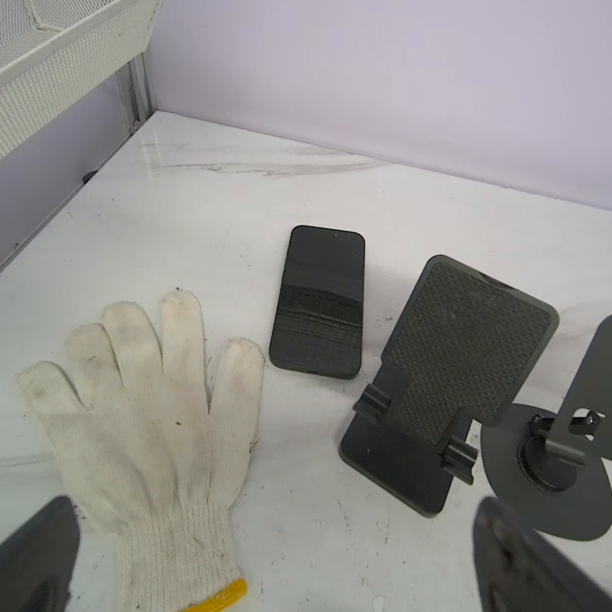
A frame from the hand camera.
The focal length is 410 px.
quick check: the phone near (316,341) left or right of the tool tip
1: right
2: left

1

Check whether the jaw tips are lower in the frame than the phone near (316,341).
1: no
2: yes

2

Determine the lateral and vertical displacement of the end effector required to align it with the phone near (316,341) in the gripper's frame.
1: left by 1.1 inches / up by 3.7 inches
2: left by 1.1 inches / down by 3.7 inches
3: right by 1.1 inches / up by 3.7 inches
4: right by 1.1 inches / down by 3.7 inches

4

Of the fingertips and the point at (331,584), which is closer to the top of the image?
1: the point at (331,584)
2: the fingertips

2

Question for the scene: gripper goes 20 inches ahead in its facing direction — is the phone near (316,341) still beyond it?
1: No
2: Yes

1

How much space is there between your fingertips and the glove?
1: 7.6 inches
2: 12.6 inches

1

